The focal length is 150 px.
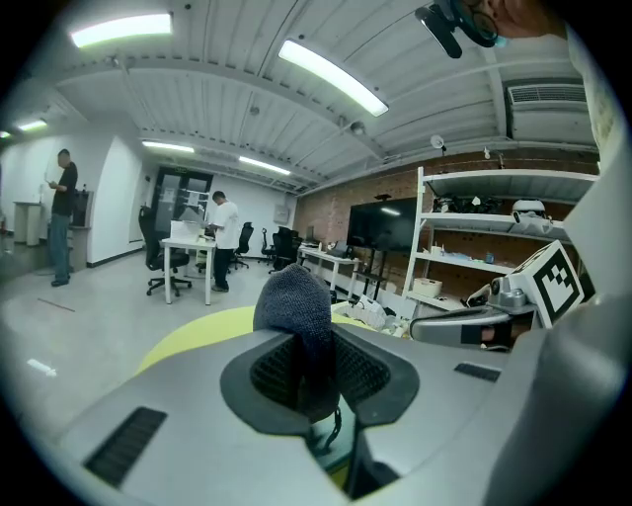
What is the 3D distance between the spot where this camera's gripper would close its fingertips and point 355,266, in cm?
282.2

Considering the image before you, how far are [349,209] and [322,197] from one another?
133.3cm

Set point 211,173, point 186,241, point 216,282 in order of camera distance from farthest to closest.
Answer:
point 211,173
point 216,282
point 186,241

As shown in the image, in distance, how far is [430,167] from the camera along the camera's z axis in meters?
1.892

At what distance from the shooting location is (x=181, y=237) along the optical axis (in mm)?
1433

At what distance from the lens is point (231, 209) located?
1.979 m

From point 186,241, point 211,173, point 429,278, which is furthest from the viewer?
point 211,173

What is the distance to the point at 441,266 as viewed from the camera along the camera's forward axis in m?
1.699

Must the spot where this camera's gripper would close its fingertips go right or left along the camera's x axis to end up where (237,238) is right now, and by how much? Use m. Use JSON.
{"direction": "left", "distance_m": 1.212}

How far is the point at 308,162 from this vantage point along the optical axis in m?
3.620

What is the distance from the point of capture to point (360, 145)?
90.36 inches

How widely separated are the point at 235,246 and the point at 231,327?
2.044m

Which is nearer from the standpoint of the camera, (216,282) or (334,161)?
(216,282)

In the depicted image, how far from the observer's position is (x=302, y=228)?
16.973 feet

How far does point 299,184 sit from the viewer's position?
191.14 inches

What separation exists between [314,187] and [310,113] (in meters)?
3.030

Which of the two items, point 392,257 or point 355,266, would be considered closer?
point 392,257

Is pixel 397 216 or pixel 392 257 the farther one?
pixel 392 257

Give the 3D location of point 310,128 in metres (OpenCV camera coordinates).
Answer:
(-0.091, -2.223, 2.318)

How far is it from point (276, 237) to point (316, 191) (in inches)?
107.67

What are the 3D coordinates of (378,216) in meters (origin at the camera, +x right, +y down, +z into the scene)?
(0.964, -0.506, 2.167)

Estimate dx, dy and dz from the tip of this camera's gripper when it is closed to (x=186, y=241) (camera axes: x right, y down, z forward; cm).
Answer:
(-153.0, -15.2, 133.6)

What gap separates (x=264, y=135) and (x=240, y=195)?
265.4 centimetres

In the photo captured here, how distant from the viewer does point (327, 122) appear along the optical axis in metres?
1.852

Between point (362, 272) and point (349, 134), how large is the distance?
7.373ft

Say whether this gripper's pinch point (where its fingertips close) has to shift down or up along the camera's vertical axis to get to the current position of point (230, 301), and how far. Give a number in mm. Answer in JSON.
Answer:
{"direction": "down", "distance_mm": 679}

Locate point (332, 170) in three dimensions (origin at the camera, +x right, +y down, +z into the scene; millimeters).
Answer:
(460, -2191, 3837)
